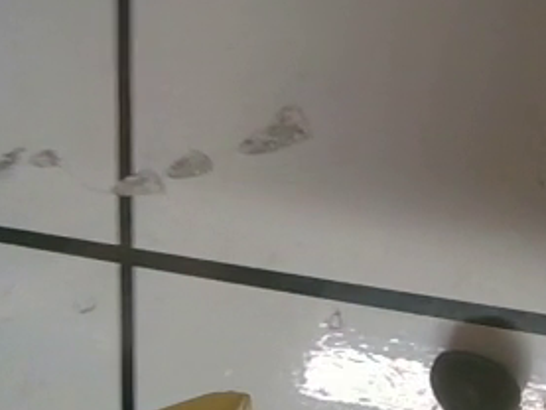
(1) How much distance separates the camera from pixel x=196, y=217?
Options: 33 cm | 11 cm | 16 cm | 23 cm
Solution: 16 cm
(2) How much distance separates the camera from pixel x=499, y=34?
Options: 19 cm | 13 cm | 6 cm | 9 cm
Solution: 13 cm
(3) How much distance separates the camera from pixel x=117, y=312?
Options: 38 cm | 18 cm
Solution: 18 cm
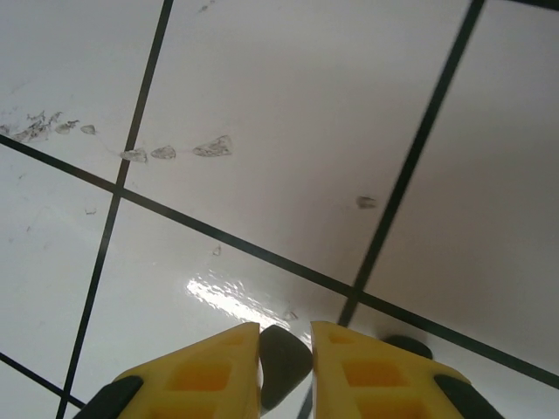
(4) How much distance separates the camera from pixel x=500, y=281?
Options: 103 cm | 10 cm | 48 cm | 22 cm
Solution: 10 cm
(5) How much distance separates the camera from pixel x=438, y=67?
Options: 4 cm | 17 cm | 6 cm | 10 cm
Solution: 10 cm
(6) How much distance separates the camera from pixel x=322, y=158?
Options: 50 cm | 11 cm | 5 cm | 24 cm
Solution: 11 cm
